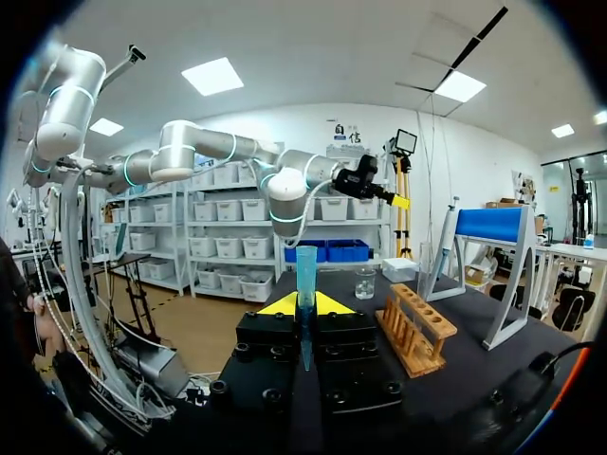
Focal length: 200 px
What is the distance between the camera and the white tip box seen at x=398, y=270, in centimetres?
67.1 centimetres
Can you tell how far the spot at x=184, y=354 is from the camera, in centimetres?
103.6 centimetres
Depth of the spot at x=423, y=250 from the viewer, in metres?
0.305 metres
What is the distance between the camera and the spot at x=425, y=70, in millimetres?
1481 millimetres
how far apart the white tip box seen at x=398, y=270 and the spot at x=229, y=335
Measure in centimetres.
149.1 centimetres
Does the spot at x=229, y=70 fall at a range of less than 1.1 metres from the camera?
No
